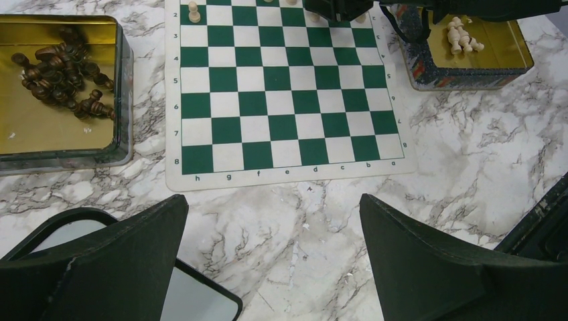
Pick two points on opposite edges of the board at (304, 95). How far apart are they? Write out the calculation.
Real span ≈ 32.9 cm
Edges: (166, 95), (398, 95)
Span in pixels = 398 - 166 = 232 px
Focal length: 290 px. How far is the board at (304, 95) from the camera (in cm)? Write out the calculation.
Distance from the camera = focal length × real span / span in pixels = 290 × 32.9 / 232 = 41.1 cm
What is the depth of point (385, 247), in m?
0.111
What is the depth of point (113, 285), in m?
0.085
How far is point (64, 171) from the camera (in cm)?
33.0
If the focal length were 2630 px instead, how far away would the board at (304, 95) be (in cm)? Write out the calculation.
Distance from the camera = focal length × real span / span in pixels = 2630 × 32.9 / 232 = 373.0 cm
